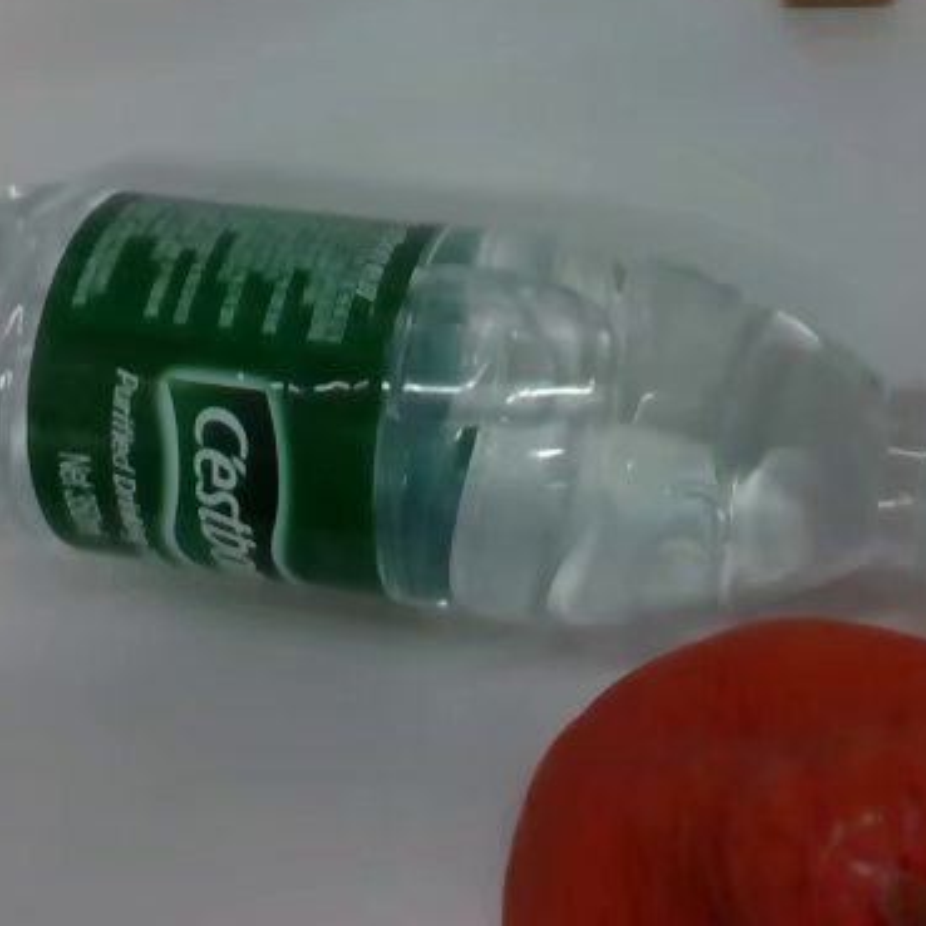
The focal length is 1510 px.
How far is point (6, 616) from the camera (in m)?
0.27
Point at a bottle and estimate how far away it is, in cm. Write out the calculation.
Position in the image: (493, 422)
Edge pixels: (453, 606), (497, 230)
Size in the image = √((497 - 453)² + (606 - 230)²) = 379 px
Actual size ≈ 5.8 cm
Distance from the camera = focal length × actual size / size in the image = 1510 × 5.8 / 379 = 23.1 cm
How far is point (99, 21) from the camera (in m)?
0.33
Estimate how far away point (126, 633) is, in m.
0.27
